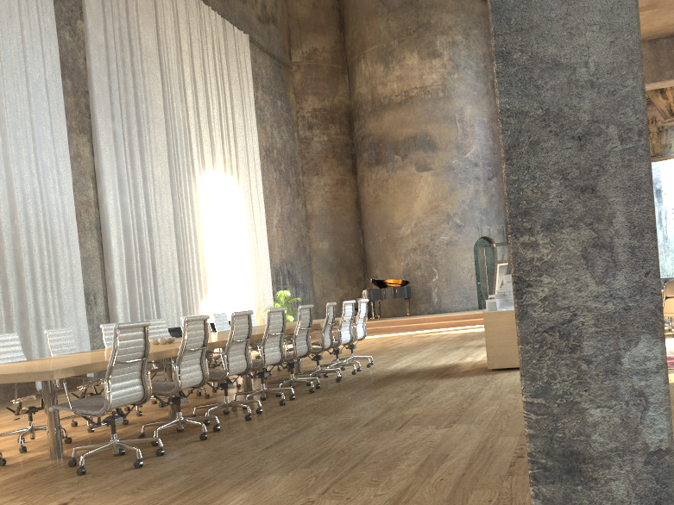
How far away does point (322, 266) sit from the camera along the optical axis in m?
25.4

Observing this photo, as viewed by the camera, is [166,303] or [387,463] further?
[166,303]

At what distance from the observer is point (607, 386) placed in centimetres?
239

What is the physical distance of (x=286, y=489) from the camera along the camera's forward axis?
4.17m

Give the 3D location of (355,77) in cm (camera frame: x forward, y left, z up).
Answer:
(2585, -59, 575)

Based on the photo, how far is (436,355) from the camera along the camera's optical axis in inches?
481

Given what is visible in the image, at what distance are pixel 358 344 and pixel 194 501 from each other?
1328 centimetres

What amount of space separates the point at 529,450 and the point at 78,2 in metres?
14.2

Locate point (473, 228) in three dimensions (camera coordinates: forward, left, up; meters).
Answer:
(23.97, -4.26, 0.72)

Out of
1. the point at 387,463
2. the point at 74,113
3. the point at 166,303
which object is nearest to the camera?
the point at 387,463

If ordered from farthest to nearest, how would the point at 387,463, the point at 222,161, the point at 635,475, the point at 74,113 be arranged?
the point at 222,161 → the point at 74,113 → the point at 387,463 → the point at 635,475

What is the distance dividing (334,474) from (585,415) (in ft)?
7.60

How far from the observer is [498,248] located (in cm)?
4663

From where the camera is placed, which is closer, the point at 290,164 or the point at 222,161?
the point at 222,161

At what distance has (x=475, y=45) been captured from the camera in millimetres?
24626

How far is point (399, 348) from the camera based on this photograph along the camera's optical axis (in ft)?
47.9

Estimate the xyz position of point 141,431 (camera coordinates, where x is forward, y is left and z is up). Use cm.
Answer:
(633, 166, -152)

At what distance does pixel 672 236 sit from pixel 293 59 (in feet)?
43.0

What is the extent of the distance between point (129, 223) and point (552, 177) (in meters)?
13.2

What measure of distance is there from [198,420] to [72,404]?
4.26ft

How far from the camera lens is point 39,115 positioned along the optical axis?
502 inches

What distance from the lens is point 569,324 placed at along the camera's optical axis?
244 centimetres

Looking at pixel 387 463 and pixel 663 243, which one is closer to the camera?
pixel 387 463
